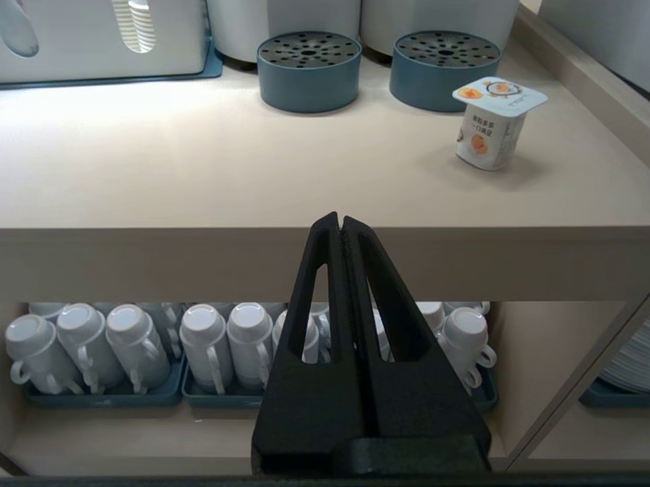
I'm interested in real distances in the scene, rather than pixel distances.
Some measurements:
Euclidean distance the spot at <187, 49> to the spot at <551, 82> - 459 mm.
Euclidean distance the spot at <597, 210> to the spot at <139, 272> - 393 mm.
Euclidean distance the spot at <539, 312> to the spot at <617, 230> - 280 mm.
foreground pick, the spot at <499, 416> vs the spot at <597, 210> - The spot at <597, 210>.
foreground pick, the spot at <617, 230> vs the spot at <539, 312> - The spot at <617, 230>.
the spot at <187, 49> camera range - 550 mm.
